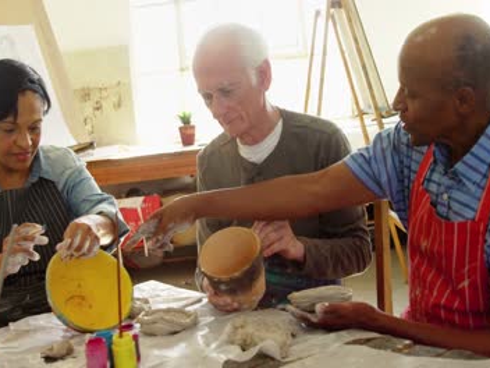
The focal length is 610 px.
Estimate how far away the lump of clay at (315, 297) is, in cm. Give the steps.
Opposite edges: (291, 304), (350, 290)
Real size: about 14.3 cm
Size in the image = sqrt((350 - 291)^2 + (304 - 290)^2) = 61 px
Distance = focal length * real size / size in the image = 610 * 14.3 / 61 = 143.0 cm
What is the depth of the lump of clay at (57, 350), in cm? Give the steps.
Opposite edges: (40, 356), (73, 346)
Real size: about 7.5 cm
Size in the image = sqrt((73 - 40)^2 + (356 - 346)^2) = 34 px
Distance = focal length * real size / size in the image = 610 * 7.5 / 34 = 134.6 cm
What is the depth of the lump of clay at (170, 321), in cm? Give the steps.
Opposite edges: (137, 322), (198, 318)
Real size: about 14.4 cm
Size in the image = sqrt((198 - 137)^2 + (322 - 318)^2) = 61 px
Distance = focal length * real size / size in the image = 610 * 14.4 / 61 = 144.0 cm
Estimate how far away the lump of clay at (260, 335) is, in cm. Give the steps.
Opposite edges: (224, 334), (295, 334)
Real size: about 15.1 cm
Size in the image = 295 - 224 = 71 px
Distance = focal length * real size / size in the image = 610 * 15.1 / 71 = 129.7 cm
